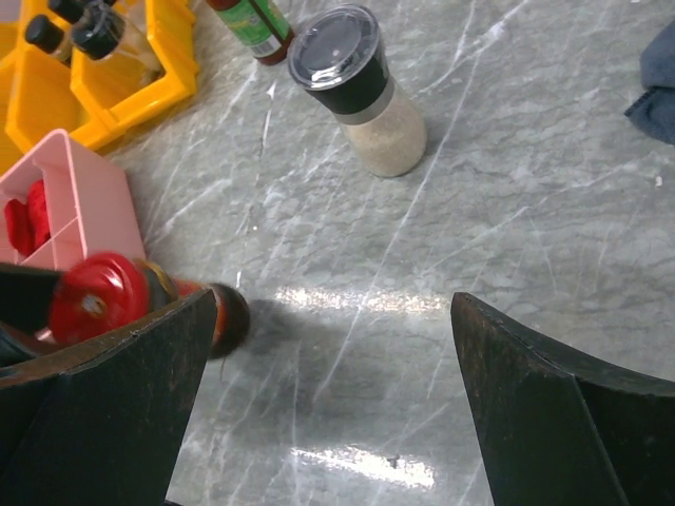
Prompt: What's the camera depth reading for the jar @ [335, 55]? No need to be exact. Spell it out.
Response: Ten inches.

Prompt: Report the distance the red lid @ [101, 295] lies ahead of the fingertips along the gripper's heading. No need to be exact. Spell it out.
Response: Two inches.

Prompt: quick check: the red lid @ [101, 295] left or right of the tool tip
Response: Left.

